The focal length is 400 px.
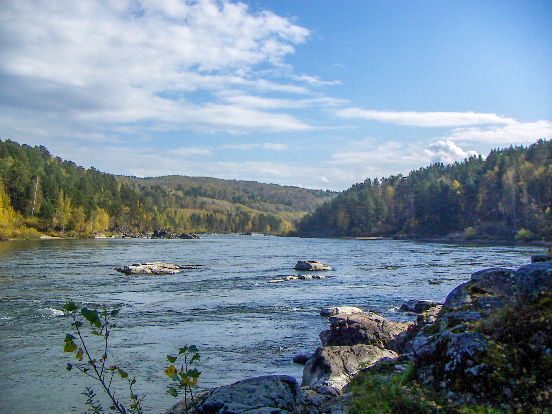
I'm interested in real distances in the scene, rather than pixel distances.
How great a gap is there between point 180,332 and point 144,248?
55.8m

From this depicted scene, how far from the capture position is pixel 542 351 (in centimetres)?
532

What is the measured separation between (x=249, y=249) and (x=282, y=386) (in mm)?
66389

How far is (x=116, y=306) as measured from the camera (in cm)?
1883

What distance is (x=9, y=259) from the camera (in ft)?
128

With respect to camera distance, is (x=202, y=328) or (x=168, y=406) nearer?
(x=168, y=406)

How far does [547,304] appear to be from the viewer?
18.8ft

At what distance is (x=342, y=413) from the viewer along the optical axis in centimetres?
542

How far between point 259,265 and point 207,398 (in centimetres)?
3572

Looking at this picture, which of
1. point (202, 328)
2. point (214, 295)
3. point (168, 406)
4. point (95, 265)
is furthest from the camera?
point (95, 265)

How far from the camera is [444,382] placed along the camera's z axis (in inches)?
216

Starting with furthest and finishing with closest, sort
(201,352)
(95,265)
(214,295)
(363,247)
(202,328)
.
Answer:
1. (363,247)
2. (95,265)
3. (214,295)
4. (202,328)
5. (201,352)

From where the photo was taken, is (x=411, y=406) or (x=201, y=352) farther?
(x=201, y=352)

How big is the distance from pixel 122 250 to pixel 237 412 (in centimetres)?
6085

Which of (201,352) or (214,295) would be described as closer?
(201,352)

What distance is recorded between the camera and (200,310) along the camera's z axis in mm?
18672

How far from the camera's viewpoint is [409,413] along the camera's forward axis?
5031mm

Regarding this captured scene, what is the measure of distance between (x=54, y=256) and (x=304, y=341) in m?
40.7

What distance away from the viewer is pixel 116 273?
32.4m

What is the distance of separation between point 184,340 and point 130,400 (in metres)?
4.73

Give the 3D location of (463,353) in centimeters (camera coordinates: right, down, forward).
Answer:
(260, 203, 553)

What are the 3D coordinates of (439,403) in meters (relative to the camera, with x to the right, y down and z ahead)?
(2.11, 2.54, 5.16)

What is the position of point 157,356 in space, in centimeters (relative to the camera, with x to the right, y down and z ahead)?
(-348, 441, 1176)
